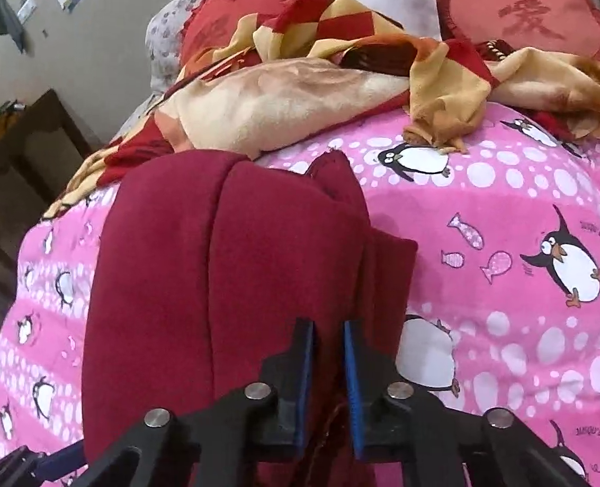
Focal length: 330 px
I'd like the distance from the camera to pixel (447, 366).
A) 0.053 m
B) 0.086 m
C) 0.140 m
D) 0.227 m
C
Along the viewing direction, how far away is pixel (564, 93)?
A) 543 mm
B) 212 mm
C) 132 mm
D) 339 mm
B
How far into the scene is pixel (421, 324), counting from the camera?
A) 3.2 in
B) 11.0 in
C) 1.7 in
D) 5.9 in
D
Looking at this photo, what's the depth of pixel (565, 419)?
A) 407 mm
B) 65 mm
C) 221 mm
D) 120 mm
D
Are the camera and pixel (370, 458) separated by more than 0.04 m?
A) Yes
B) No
A
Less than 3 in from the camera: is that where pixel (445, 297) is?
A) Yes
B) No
B
